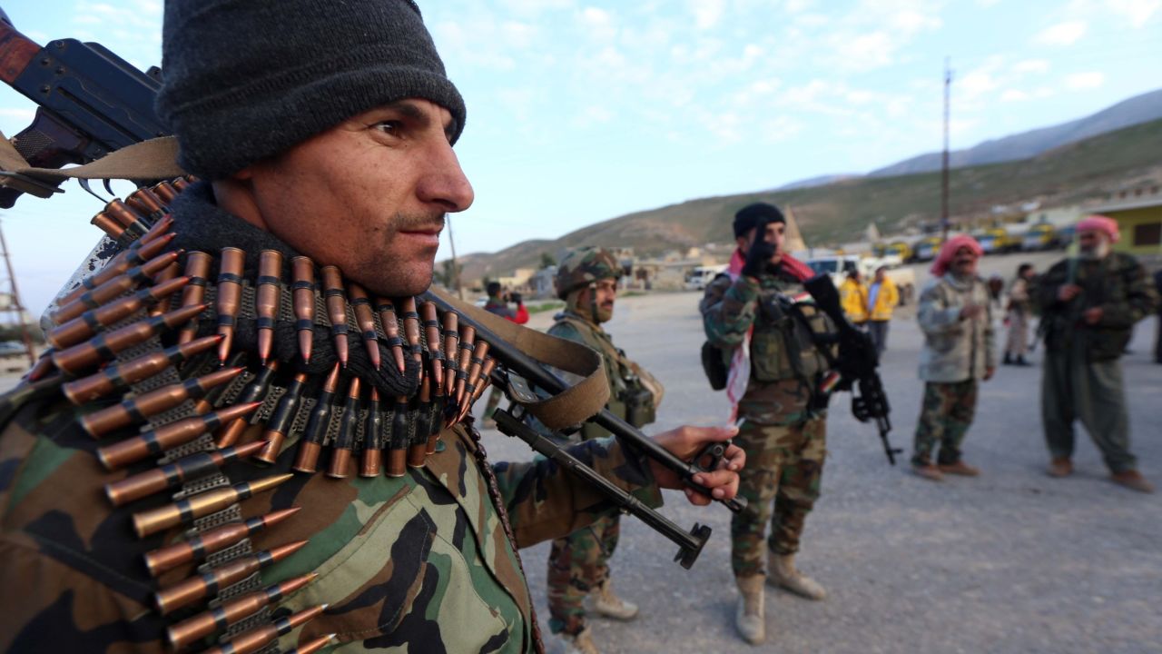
Can you estimate how far the camouflage trousers near <775, 489> is from the assault rifle near <857, 363> (metres)? Roughly is fine. Tell me briefly.
Close to 0.7 m.
Camera-to-camouflage trousers near <775, 489> range (metres)? Roughly is fine. Answer in a sentence.
It's 2.8 m away.
Distance of the military boot near <751, 609> from the lens (metres)? Roughly is fine. Tell me briefly.
Roughly 2.6 m from the viewpoint.
